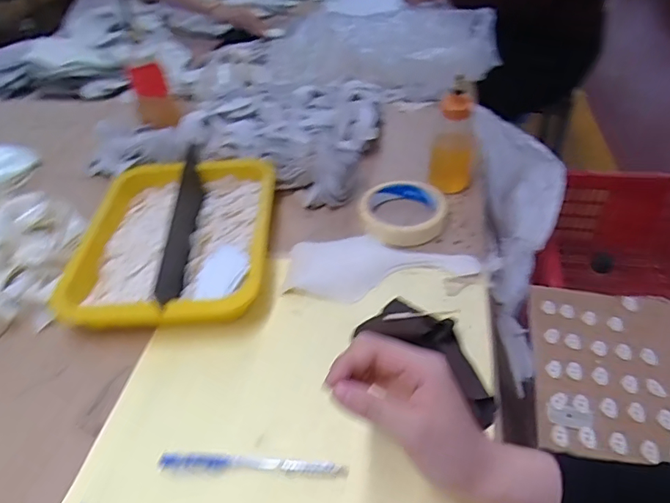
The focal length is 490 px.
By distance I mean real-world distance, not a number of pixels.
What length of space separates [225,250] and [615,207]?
84.9 centimetres

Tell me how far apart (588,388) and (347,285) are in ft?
1.140

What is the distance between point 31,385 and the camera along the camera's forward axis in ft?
1.423

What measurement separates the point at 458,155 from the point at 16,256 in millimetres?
506

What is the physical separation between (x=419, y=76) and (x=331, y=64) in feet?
0.588

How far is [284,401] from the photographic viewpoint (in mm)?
407

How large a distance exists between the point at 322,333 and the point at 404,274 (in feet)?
0.369

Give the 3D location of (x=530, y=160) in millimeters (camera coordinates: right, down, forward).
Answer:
(320, -148, 809)

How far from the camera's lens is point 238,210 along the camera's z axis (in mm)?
577

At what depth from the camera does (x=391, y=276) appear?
1.665 ft

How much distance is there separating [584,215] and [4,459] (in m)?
1.044

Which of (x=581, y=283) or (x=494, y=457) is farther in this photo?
(x=581, y=283)

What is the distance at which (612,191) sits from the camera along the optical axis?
38.22 inches

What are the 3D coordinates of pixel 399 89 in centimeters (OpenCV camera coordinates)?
(11.4, -28.5, 86.6)

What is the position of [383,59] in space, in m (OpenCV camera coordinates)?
(0.084, -0.329, 0.847)

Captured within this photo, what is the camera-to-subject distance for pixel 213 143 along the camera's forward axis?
66.4 cm

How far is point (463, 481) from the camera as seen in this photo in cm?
30.5

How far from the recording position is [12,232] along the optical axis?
1.775 ft

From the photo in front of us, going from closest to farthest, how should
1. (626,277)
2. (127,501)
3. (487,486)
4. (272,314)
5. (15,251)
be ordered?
(487,486), (127,501), (272,314), (15,251), (626,277)

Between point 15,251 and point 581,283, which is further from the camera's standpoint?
point 581,283

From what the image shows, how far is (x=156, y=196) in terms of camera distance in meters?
0.612

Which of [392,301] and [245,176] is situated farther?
[245,176]

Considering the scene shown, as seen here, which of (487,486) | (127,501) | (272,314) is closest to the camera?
(487,486)
